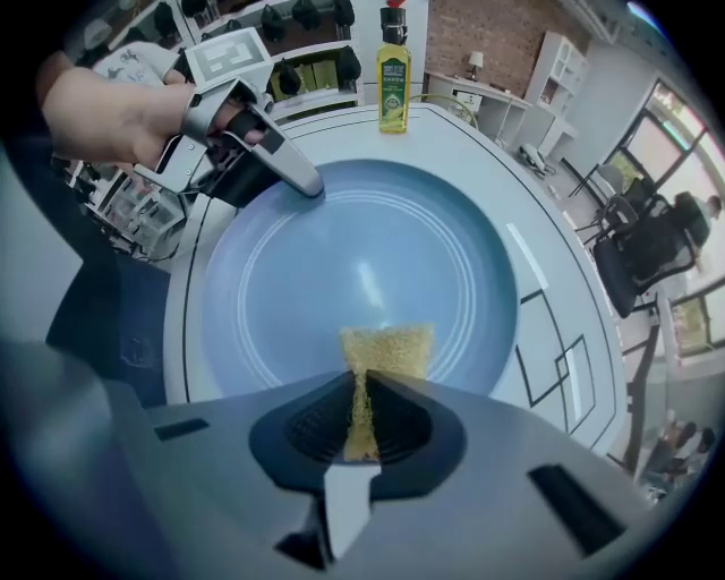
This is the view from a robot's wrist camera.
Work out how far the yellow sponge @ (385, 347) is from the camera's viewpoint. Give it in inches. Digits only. 4.5
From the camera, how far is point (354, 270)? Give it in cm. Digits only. 14.9
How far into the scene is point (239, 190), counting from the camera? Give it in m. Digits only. 0.146
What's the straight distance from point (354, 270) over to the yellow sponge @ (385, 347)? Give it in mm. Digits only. 70
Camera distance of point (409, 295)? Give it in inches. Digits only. 5.4
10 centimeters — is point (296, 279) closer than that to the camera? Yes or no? no
